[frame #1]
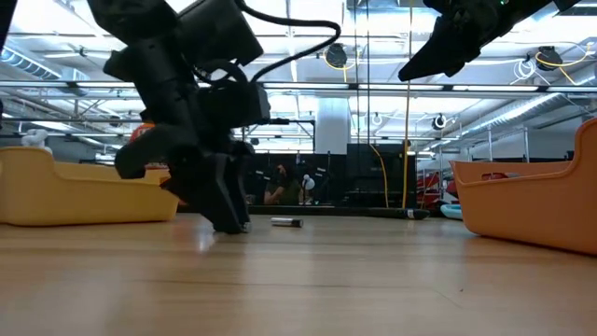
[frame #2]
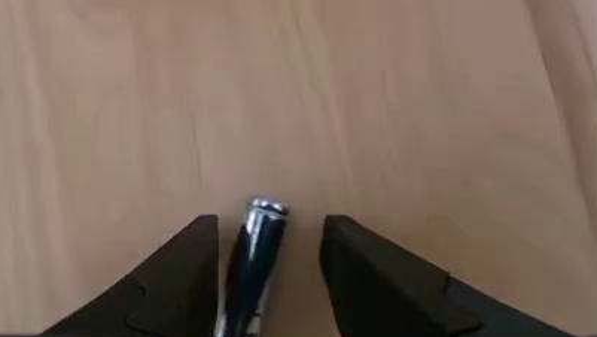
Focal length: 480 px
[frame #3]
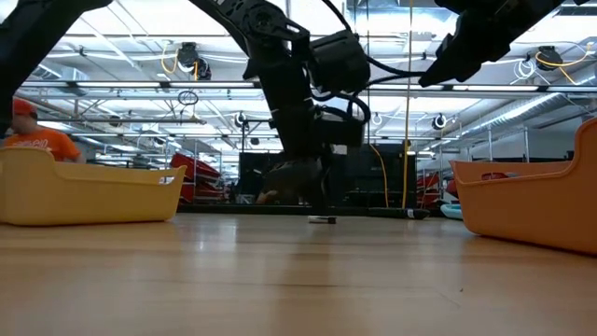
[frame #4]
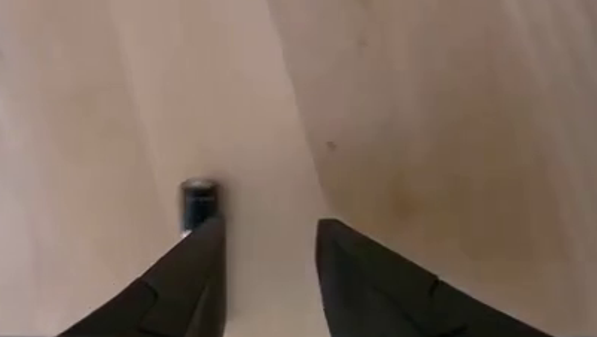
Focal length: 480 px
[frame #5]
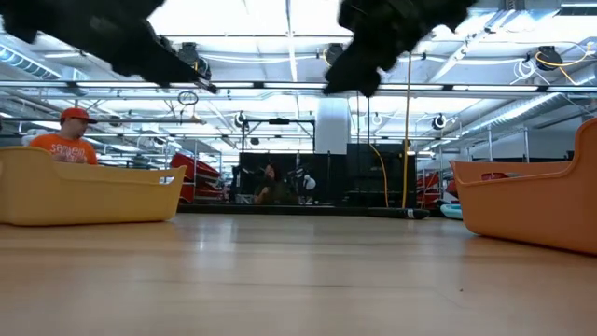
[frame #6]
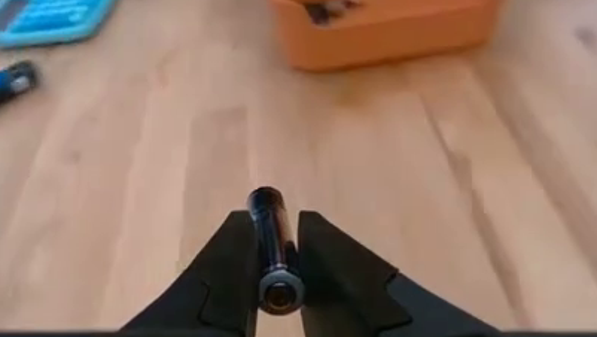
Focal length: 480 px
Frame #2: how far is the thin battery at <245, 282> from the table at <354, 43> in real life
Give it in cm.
about 5.5 cm

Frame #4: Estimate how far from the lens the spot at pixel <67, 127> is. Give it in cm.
about 12.6 cm

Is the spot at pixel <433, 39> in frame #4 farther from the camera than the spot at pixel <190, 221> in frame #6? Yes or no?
no

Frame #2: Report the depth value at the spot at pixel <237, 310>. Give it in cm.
about 9.8 cm

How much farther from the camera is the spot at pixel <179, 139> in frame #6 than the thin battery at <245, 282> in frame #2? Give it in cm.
29.3 cm

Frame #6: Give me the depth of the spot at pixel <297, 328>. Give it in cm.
about 27.2 cm

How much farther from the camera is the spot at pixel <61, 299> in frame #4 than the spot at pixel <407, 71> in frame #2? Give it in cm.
3.1 cm

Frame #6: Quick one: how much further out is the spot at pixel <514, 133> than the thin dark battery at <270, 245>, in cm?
about 25.6 cm

